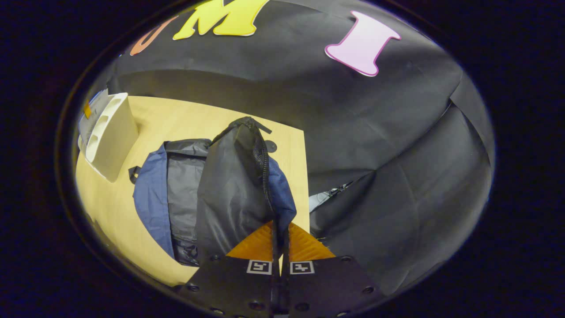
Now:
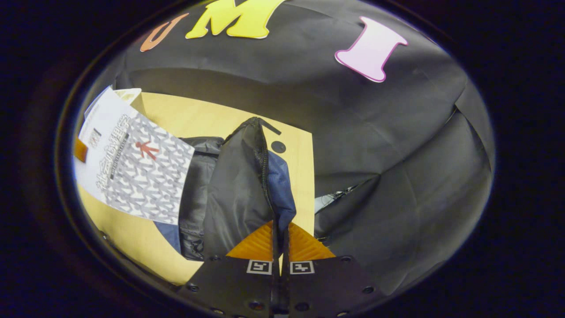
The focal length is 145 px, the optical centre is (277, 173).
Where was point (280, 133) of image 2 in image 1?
[270, 132]
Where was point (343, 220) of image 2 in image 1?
[339, 217]
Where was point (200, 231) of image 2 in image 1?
[192, 236]
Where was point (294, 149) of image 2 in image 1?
[285, 147]
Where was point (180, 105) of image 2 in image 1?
[168, 108]
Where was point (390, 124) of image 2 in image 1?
[384, 119]
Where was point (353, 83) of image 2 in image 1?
[344, 78]
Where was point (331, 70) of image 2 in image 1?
[321, 65]
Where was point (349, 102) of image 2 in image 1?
[341, 97]
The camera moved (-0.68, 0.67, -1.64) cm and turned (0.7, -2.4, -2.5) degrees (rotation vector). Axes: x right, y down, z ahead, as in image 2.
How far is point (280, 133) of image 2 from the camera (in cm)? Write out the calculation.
In image 1: (270, 132)
Lens distortion: too large to triangulate
Depth ~ 55.0 cm
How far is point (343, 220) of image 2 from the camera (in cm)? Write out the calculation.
In image 1: (339, 217)
Lens distortion: too large to triangulate
Depth ~ 78.7 cm
